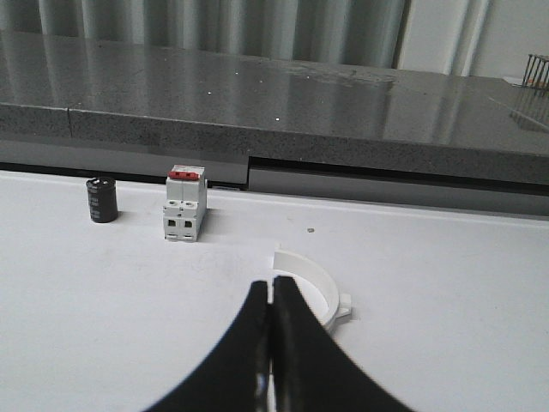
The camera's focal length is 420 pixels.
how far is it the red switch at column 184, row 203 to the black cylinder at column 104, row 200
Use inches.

approx. 3.7 inches

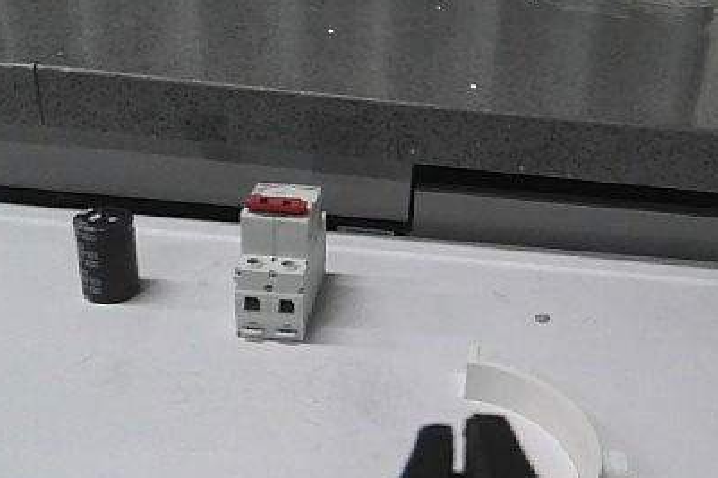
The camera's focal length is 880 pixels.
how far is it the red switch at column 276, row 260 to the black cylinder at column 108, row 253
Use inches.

approx. 3.6 inches

